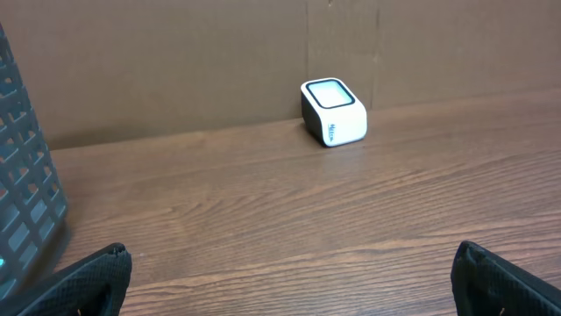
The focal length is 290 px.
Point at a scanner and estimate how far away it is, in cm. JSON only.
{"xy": [333, 111], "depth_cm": 48.7}
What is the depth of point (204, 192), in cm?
41.6
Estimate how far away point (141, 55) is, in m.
0.54
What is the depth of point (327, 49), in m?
0.58
